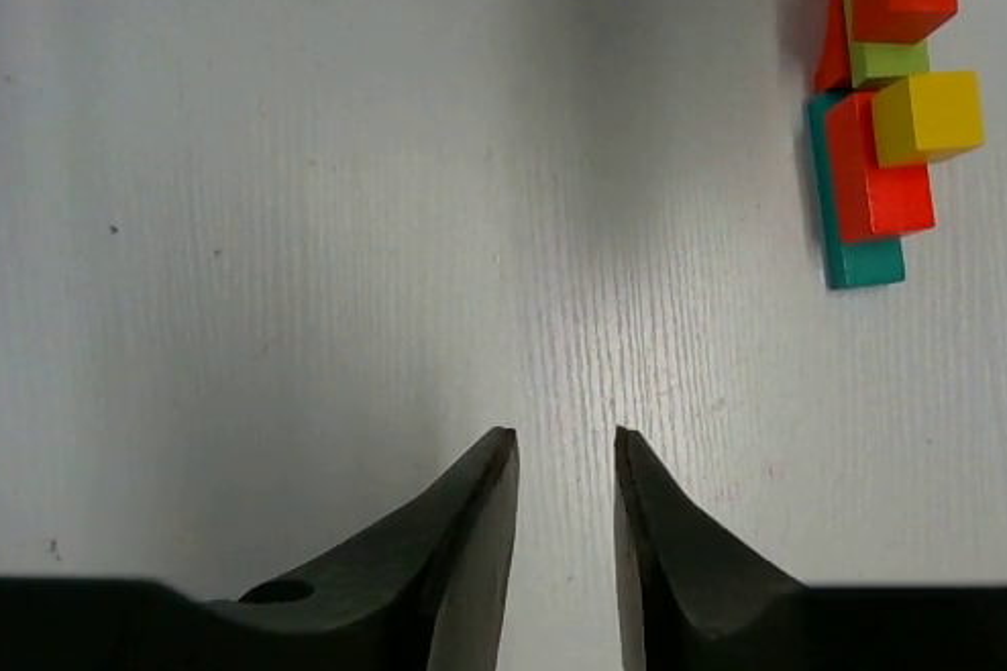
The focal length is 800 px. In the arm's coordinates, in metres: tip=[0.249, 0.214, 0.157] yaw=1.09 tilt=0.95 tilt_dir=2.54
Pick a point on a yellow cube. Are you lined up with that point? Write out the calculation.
Yellow cube: pixel (926, 113)
Spot straight below the gripper: (511, 425)
Offset right in the image ≈ 0.125 m
Offset up in the image ≈ 0.101 m
Image right, in the arm's axes = (cos(yaw), sin(yaw)) = (cos(1.09), sin(1.09)) = (0.462, 0.887)
Image up, in the arm's axes = (-sin(yaw), cos(yaw)) = (-0.887, 0.462)
Move = offset right × image right + offset up × image up = 0.125 × (0.462, 0.887) + 0.101 × (-0.887, 0.462) = (-0.032, 0.158) m
Goal = tip + move = (0.249, 0.214) + (-0.032, 0.158) = (0.217, 0.372) m
Length of the move = √((-0.032)² + 0.158²) = 0.161 m
Lined up (within 0.02 m)? 0.161 ≥ 0.02, so no
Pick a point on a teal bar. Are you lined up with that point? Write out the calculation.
Teal bar: pixel (857, 266)
Spot straight below the gripper: (511, 425)
Offset right in the image ≈ 0.128 m
Offset up in the image ≈ 0.061 m
Image right, in the arm's axes = (cos(yaw), sin(yaw)) = (cos(1.09), sin(1.09)) = (0.462, 0.887)
Image up, in the arm's axes = (-sin(yaw), cos(yaw)) = (-0.887, 0.462)
Move = offset right × image right + offset up × image up = 0.128 × (0.462, 0.887) + 0.061 × (-0.887, 0.462) = (0.005, 0.142) m
Goal = tip + move = (0.249, 0.214) + (0.005, 0.142) = (0.254, 0.356) m
Length of the move = √(0.005² + 0.142²) = 0.142 m
Lined up (within 0.02 m)? 0.142 ≥ 0.02, so no
